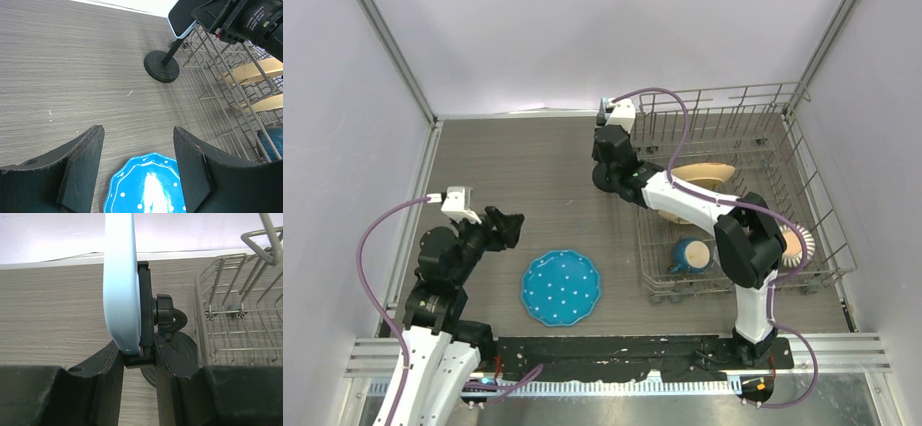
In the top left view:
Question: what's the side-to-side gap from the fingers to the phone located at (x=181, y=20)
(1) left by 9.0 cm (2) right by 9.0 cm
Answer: (2)

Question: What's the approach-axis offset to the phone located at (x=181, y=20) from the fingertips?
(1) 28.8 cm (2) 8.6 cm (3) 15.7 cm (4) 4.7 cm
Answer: (1)

